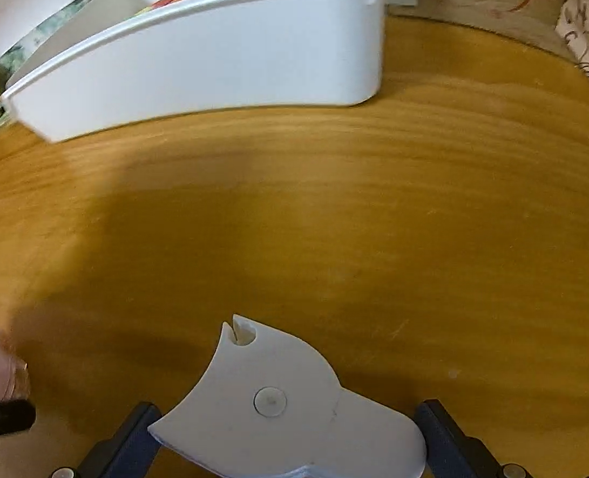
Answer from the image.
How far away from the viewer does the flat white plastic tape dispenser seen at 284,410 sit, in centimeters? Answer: roughly 9 centimeters
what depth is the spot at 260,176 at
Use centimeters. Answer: roughly 17 centimeters
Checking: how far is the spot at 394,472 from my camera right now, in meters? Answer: roughly 0.08 meters
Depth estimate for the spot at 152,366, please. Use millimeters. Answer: roughly 133 millimeters
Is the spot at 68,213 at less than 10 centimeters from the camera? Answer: nope
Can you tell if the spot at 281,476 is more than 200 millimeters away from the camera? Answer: nope
